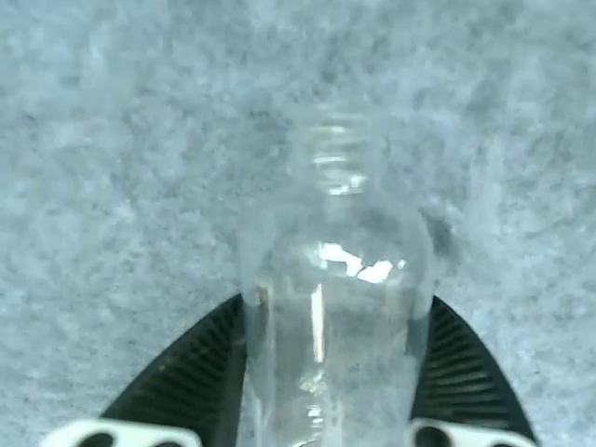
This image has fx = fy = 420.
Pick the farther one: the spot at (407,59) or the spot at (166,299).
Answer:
My answer is the spot at (166,299).
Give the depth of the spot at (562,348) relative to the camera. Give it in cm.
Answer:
The spot at (562,348) sits about 13.0 centimetres away.
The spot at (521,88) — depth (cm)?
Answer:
Roughly 9.4 centimetres.
